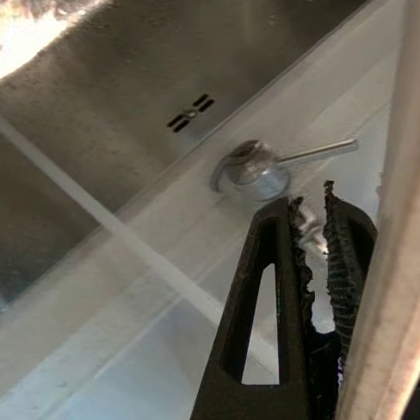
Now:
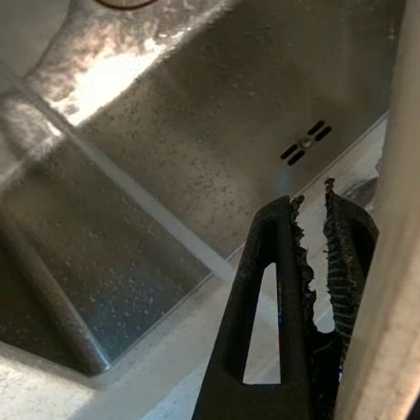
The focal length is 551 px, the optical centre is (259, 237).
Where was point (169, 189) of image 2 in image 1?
[65, 152]
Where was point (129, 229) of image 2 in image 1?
[26, 187]
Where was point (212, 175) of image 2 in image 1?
[105, 140]
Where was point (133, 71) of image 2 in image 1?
[36, 44]
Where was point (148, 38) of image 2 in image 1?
[48, 14]
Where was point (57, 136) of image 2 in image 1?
out of view
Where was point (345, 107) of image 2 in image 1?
[228, 82]
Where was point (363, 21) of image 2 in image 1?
[248, 8]
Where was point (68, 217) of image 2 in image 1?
out of view
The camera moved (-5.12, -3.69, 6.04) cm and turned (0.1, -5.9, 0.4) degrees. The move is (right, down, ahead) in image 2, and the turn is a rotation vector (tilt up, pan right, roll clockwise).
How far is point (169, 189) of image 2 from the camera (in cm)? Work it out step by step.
In image 1: (65, 152)
Lens distortion: small
Without the rotation = (65, 152) rotated by (-0.1, 5.9, -0.4) degrees = (126, 157)
Shift in x = 126 - 169 = -43 px
Pixels from centre = 126 - 259 = -133 px
Depth = (focal length * move right - pixels from centre * move ahead) / shift = (551 * (-5.12) - (-133) * 6.04) / (-43) = (-2821.12 - (-803.32)) / (-43) = -2017.8 / (-43) = 46.9 cm
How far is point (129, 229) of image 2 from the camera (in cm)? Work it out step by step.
In image 1: (26, 187)
Lens distortion: small
Without the rotation = (26, 187) rotated by (-0.1, 5.9, -0.4) degrees = (90, 191)
Shift in x = 90 - 129 = -39 px
Pixels from centre = 90 - 259 = -169 px
Depth = (focal length * move right - pixels from centre * move ahead) / shift = (551 * (-5.12) - (-169) * 6.04) / (-39) = (-2821.12 - (-1020.76)) / (-39) = -1800.36 / (-39) = 46.2 cm
